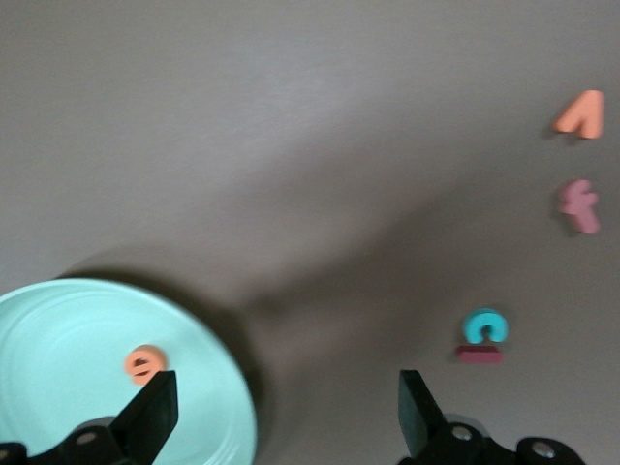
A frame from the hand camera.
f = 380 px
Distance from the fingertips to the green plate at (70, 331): 17.0 cm.
